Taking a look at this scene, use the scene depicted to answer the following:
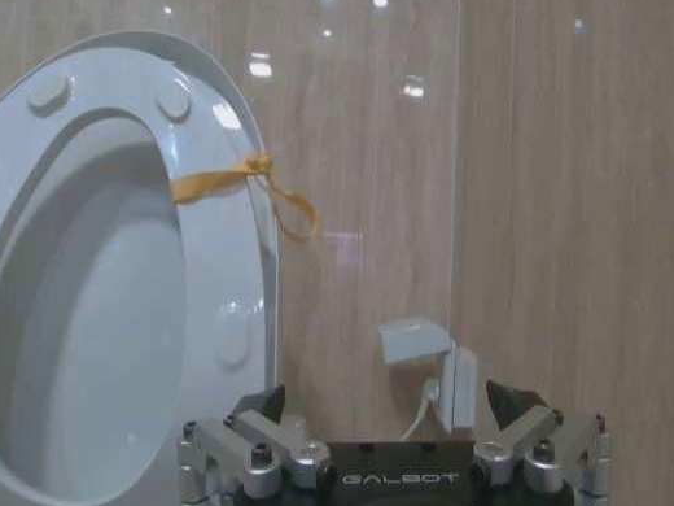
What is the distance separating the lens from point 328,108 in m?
0.822

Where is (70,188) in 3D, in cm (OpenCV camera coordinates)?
(-29.5, -5.3, 49.6)

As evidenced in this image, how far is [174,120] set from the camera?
477 millimetres

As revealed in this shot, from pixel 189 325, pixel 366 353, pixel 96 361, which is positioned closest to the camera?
pixel 189 325

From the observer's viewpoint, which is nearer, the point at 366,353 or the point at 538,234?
the point at 538,234

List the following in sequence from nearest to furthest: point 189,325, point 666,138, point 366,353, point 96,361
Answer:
point 666,138
point 189,325
point 96,361
point 366,353

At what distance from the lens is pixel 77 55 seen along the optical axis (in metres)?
0.492

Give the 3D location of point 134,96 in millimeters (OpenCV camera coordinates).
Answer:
(-221, -128, 486)

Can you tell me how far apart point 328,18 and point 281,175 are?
0.251m

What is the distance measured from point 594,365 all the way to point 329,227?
0.508 metres

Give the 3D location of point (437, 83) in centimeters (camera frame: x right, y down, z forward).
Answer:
(20.1, -25.2, 82.8)

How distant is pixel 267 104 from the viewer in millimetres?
821

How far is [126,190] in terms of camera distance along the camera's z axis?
527 mm

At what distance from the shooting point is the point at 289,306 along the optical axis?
79.5cm

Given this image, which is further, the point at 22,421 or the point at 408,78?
the point at 408,78

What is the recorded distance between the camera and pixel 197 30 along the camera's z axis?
0.828 m

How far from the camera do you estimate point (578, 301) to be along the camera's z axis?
0.417m

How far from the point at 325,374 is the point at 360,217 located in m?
0.232

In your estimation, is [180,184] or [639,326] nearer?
[639,326]

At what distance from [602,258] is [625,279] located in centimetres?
3.7

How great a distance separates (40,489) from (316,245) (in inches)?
18.87

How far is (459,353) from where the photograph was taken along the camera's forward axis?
2.256ft

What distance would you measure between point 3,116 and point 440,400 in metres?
0.635
